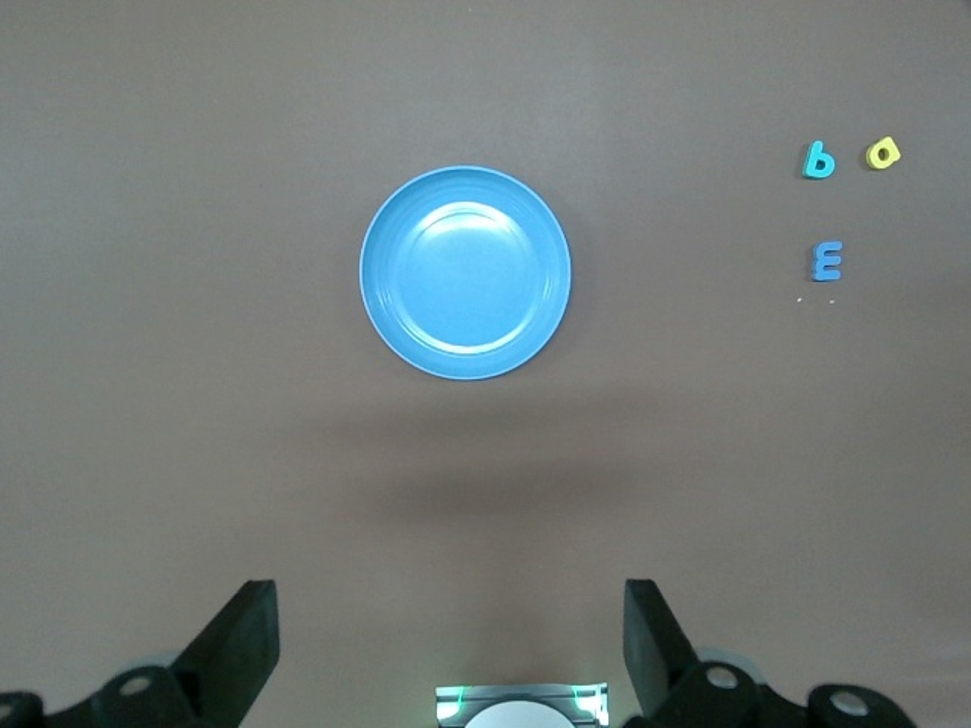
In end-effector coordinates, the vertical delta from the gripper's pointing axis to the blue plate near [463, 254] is 13.8 centimeters up.
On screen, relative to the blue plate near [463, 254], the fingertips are lower.
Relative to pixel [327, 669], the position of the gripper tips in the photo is higher.
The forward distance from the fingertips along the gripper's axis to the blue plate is 41.2 centimeters.
